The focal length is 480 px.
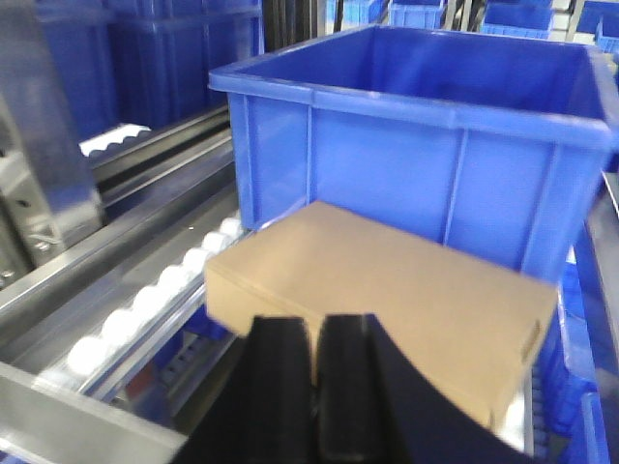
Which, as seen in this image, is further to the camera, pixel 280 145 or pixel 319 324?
pixel 280 145

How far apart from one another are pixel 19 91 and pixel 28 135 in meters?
0.036

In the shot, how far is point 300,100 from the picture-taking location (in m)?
0.415

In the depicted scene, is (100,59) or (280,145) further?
(100,59)

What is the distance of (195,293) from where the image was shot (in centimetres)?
44.1

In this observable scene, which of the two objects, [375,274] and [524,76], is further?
[524,76]

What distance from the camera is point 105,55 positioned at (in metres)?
0.768

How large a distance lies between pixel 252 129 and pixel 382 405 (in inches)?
15.96

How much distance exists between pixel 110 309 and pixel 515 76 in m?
0.627

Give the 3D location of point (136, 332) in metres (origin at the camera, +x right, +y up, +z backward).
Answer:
(-0.138, -0.093, -0.386)

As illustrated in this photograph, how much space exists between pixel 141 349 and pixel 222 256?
0.344 ft

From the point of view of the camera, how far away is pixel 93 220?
465 mm

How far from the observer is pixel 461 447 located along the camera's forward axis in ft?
0.220

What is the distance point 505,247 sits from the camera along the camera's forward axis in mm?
411

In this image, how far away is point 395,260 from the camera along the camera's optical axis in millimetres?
382

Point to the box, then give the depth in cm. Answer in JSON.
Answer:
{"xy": [406, 290], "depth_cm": 35.0}

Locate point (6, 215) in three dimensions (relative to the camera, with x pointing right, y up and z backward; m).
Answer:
(-0.267, 0.001, -0.424)

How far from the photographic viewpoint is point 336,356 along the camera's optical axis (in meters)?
0.098

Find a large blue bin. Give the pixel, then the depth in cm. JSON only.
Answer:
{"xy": [416, 126], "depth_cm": 39.2}
